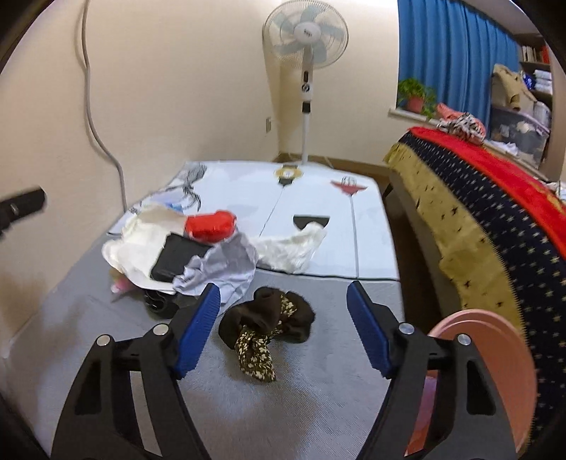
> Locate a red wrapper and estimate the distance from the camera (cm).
x=211, y=226, 28.3 cm
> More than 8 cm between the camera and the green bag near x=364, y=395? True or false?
I can't find the green bag in this picture.
